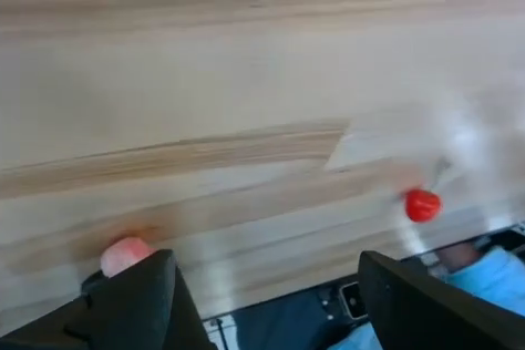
Relative to where the hand is now, is the pink fruit seen at [123, 255] left or right?
Answer: Left.
Along the gripper's forward direction, how far do the fingertips have left to the pink fruit seen at [123, 255], in cm?
Answer: 8.6 cm.
